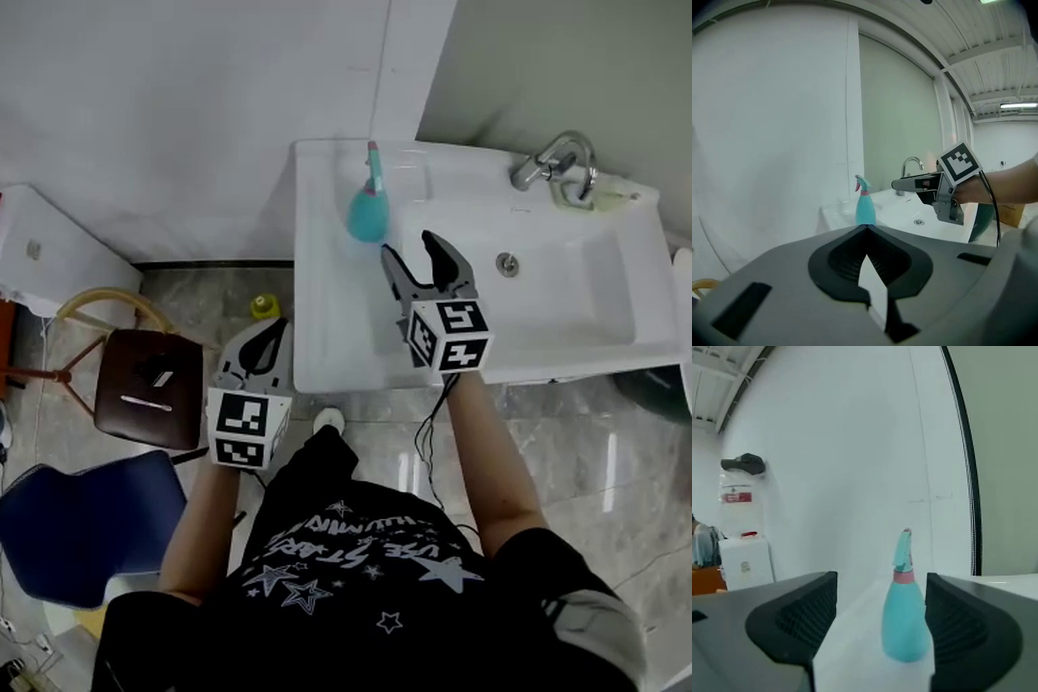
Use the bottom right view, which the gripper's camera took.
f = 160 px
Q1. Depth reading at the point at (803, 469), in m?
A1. 0.675

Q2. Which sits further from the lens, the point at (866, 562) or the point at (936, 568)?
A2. point at (866, 562)

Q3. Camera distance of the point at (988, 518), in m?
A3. 0.403

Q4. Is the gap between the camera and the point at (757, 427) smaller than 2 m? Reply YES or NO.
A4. YES

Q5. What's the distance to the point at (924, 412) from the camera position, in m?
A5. 0.350

